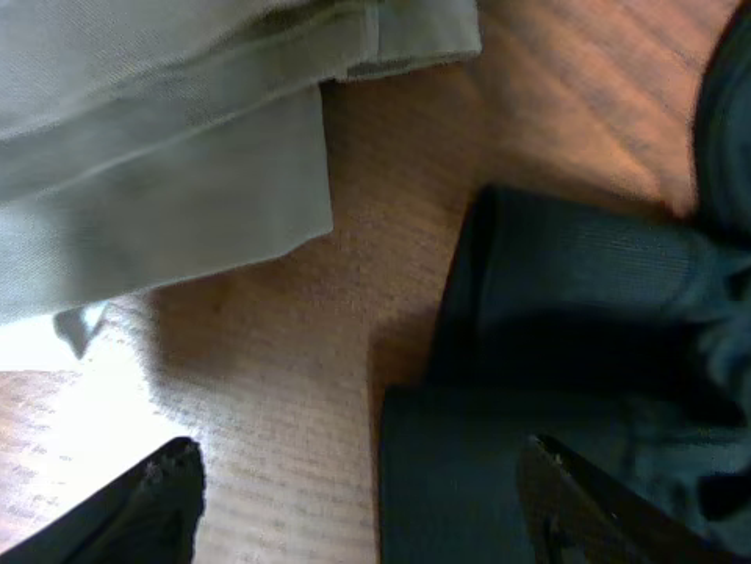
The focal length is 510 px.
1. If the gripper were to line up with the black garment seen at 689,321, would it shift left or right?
right
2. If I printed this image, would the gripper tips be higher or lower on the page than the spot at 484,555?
higher
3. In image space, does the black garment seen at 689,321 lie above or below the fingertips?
above
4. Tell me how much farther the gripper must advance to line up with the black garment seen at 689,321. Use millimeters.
56 mm
